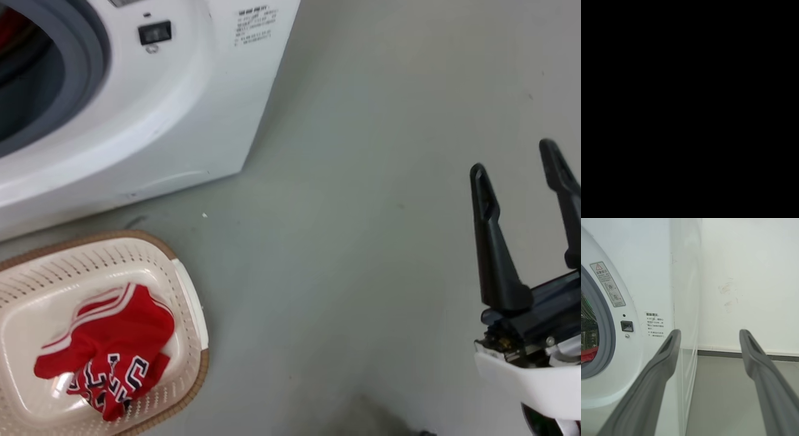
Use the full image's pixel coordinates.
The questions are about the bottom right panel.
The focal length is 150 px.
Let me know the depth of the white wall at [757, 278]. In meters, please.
Approximately 0.790 meters
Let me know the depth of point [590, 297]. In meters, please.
Approximately 0.296 meters
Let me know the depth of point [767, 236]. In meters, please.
Approximately 0.699 meters
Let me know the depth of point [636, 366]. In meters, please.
Approximately 0.349 meters
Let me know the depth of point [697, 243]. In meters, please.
Approximately 0.500 meters
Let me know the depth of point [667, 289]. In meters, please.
Approximately 0.249 meters
